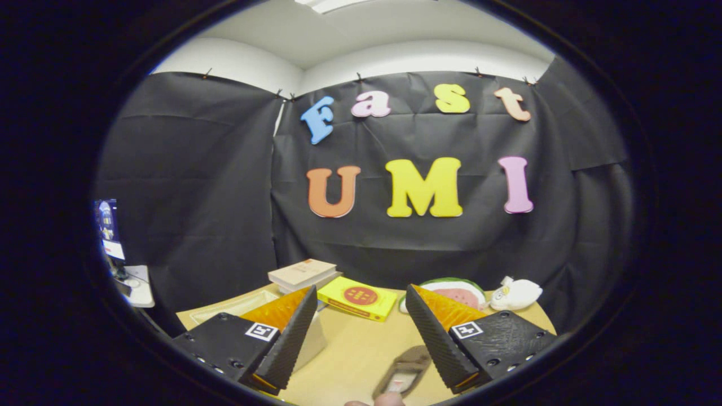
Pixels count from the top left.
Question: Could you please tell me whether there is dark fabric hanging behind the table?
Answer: Yes, dark fabric is hanging behind the table.

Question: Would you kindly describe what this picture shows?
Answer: A fisheye view shows a two-jawed gripper above a light wooden table holding several items, including a bright yellow box-like object, with colourful letters reading "Fast UMI" on a black cloth backdrop.

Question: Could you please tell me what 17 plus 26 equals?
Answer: 17 plus 26 equals 43.

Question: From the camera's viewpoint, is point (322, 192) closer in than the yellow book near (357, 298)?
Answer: No.

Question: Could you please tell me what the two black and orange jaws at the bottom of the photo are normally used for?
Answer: Gripping and picking up objects

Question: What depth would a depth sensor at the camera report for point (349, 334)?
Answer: Looks like 0.404 m.

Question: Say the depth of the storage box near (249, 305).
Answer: Approximately 0.348 m.

